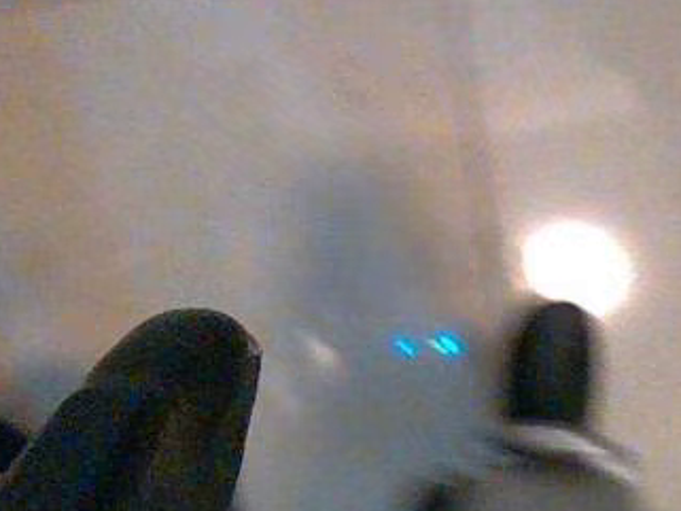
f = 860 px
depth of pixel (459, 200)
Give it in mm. ~622 millimetres
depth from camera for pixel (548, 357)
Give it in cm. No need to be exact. ~61 centimetres
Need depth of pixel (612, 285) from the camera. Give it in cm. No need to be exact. ~60 centimetres
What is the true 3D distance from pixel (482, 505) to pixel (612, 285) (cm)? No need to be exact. ~38 centimetres
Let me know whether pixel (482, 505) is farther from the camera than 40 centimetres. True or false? False
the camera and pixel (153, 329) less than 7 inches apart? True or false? True
